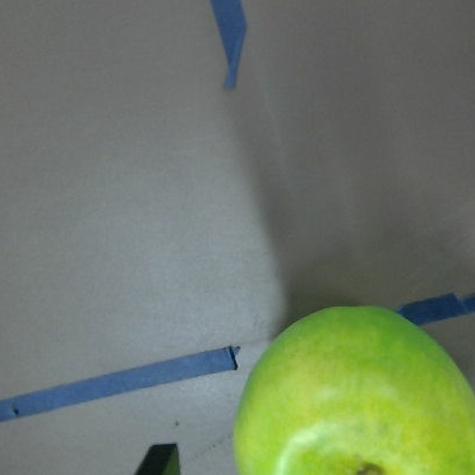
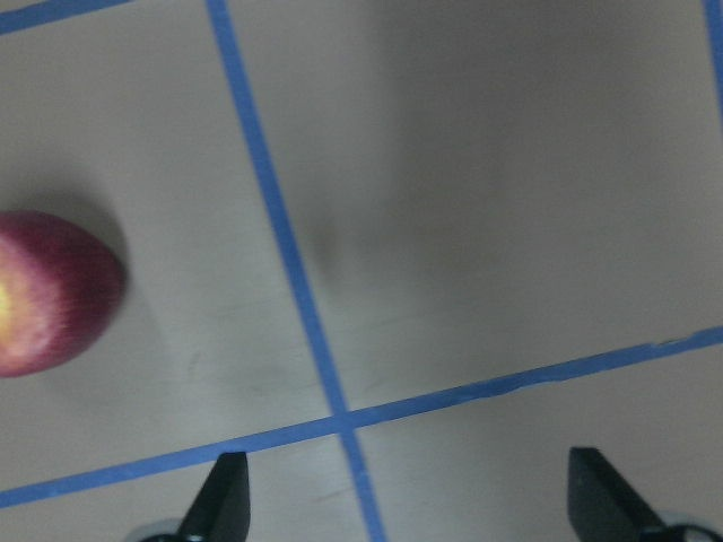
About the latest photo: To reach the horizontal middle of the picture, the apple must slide right.
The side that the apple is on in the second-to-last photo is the right.
